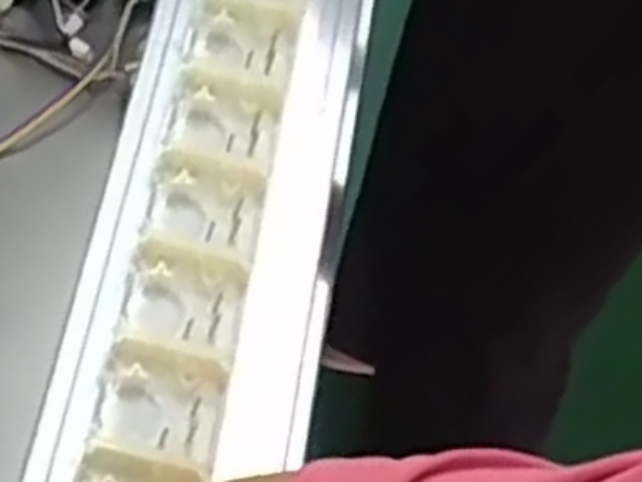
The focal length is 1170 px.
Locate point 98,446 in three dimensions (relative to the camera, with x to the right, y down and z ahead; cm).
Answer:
(-8.7, 8.0, 44.8)

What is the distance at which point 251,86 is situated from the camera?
57.0 centimetres

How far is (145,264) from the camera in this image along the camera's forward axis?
0.512 meters

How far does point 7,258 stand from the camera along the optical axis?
0.998 meters

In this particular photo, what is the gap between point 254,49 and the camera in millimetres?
596

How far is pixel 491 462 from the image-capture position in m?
0.348

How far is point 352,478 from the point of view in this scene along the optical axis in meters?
0.361

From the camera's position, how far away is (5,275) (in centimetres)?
100.4

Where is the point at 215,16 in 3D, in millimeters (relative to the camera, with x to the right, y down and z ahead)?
(-53, -111, 594)

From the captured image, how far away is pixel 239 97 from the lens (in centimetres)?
57.0

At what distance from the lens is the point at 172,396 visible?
486 mm
